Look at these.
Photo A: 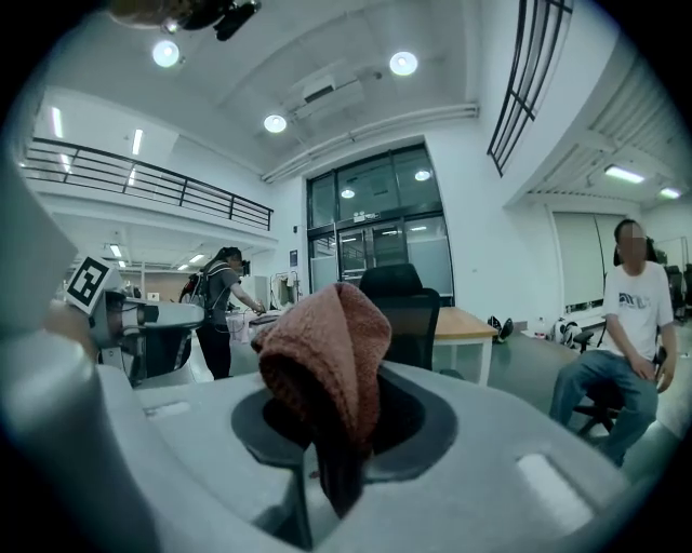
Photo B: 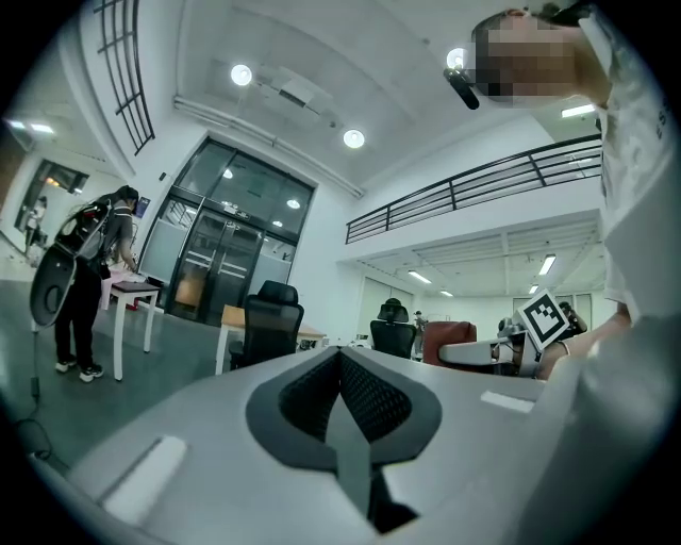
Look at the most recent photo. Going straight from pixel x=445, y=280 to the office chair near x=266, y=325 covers 515 centimeters.
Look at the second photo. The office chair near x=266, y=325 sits 118 centimeters from the camera.
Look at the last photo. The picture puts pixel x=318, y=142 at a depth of 388 centimeters.
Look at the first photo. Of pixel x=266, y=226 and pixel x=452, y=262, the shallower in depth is pixel x=452, y=262.
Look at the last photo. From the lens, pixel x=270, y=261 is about 374 centimeters away.
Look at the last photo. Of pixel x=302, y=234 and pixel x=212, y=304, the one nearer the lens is pixel x=212, y=304.
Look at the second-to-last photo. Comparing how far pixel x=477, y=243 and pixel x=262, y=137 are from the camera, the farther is pixel x=262, y=137.
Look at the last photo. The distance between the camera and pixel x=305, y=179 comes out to 423 centimeters.
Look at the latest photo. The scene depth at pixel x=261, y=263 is 358 centimeters.
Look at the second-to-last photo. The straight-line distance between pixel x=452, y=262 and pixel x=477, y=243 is 58 centimeters.
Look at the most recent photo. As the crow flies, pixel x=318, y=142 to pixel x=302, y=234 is 277 centimeters.
